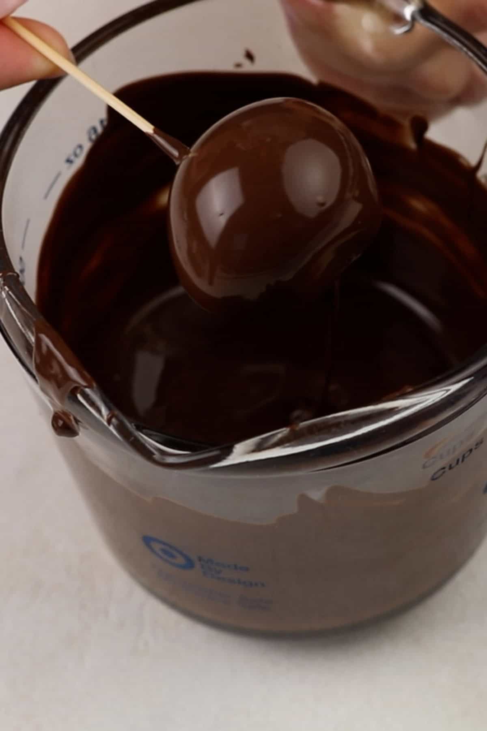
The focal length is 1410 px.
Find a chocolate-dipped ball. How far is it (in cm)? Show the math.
Pixel: (271, 207)
Endpoints: (185, 287), (349, 131)
Span in pixels = sqrt((349 - 185)**2 + (287 - 131)**2) = 226 px
Actual span ~ 4.2 cm
Depth = focal length * actual span / span in pixels = 1410 * 4.2 / 226 = 26.2 cm
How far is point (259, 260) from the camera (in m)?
0.263
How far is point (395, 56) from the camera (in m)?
0.321
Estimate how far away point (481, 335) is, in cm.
33.4
